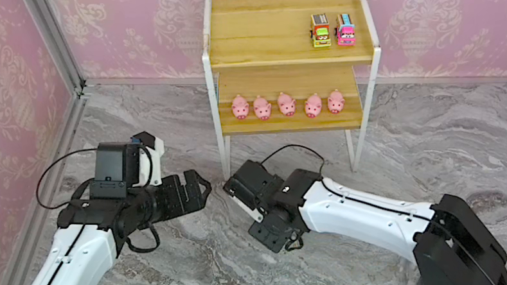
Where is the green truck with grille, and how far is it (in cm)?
(320, 31), 81.0 cm
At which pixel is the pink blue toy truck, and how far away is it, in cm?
(345, 33), 81.1 cm
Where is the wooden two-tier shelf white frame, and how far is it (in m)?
(285, 59), 0.812 m
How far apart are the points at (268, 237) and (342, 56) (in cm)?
34.1
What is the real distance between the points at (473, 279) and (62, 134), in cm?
102.3
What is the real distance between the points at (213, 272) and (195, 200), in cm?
22.4
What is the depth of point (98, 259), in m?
0.552
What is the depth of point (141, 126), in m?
1.149
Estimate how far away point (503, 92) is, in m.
1.216
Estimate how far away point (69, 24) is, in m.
1.141
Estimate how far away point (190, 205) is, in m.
0.764
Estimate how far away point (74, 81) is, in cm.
124.5
